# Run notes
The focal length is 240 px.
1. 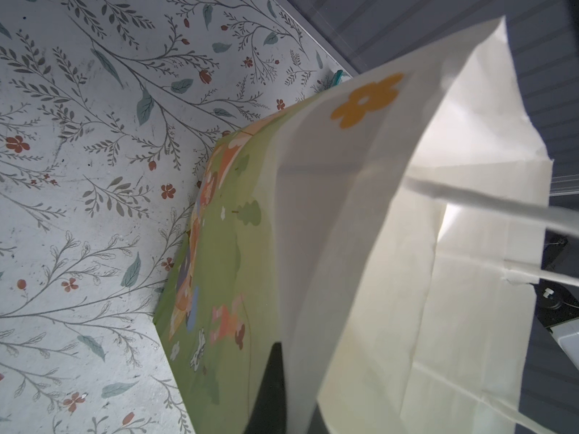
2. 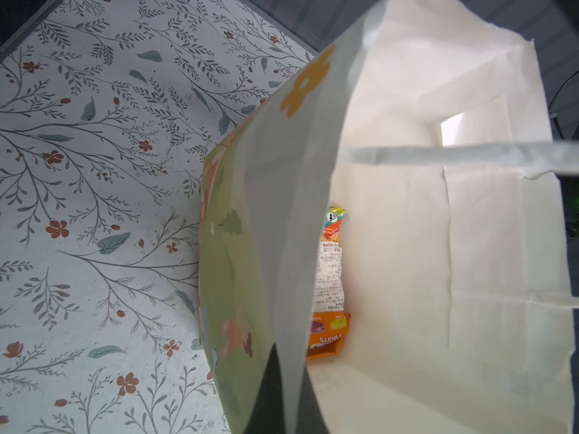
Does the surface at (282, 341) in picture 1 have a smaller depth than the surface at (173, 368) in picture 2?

yep

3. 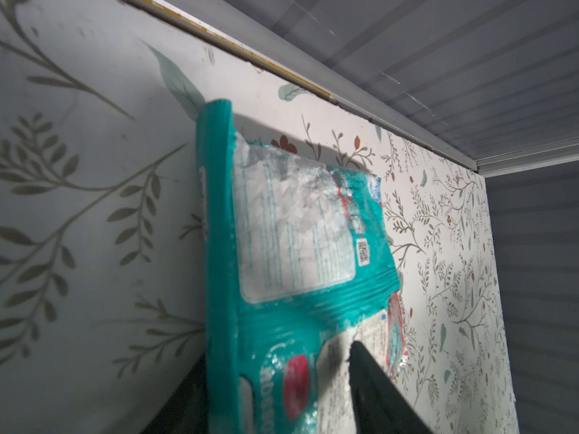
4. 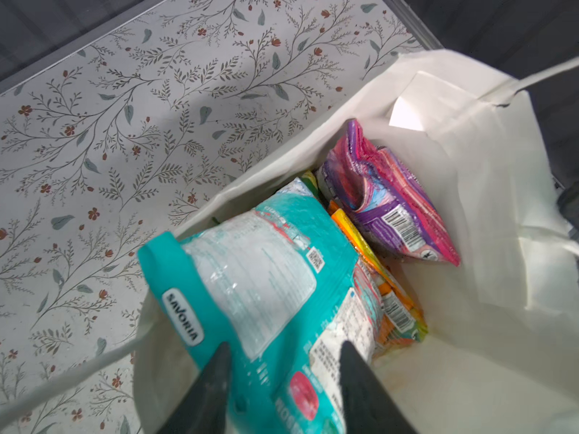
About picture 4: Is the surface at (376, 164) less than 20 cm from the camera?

yep

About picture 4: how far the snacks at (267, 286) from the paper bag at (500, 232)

14.5 cm

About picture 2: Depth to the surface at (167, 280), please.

28.0 cm

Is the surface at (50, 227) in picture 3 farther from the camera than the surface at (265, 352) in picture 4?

nope

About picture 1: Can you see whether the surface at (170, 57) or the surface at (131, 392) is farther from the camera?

the surface at (170, 57)

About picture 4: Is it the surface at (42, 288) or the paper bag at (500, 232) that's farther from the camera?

the surface at (42, 288)

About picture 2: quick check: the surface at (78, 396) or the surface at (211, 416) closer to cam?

the surface at (78, 396)

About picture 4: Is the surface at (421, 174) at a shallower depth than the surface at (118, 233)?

yep

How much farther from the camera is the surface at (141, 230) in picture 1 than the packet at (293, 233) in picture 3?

17.6 cm

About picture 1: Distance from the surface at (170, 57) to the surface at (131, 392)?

35.8 cm

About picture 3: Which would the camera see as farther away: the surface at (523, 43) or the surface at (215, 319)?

the surface at (523, 43)

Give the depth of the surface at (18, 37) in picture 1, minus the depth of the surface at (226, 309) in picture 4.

11.7 cm

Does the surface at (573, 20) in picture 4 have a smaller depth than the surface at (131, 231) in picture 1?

nope

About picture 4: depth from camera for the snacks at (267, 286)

11.3 cm

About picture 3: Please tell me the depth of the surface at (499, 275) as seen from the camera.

60.6 cm

